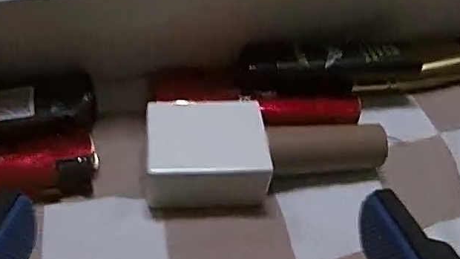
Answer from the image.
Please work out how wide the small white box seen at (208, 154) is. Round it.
Probably around 4cm.
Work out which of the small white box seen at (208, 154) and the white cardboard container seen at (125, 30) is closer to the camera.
The small white box is nearer the lens.
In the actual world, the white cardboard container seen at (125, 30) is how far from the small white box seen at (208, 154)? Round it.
I get 5cm.
